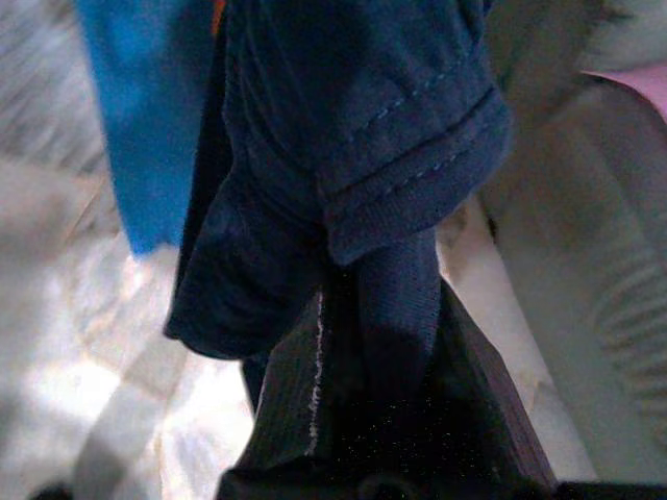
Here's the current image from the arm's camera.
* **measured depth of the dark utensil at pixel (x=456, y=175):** No dark utensil in view
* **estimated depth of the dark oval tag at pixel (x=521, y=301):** Not in view
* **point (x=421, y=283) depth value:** 67 millimetres
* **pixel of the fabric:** (x=355, y=155)
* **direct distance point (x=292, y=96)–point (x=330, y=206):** 21 millimetres
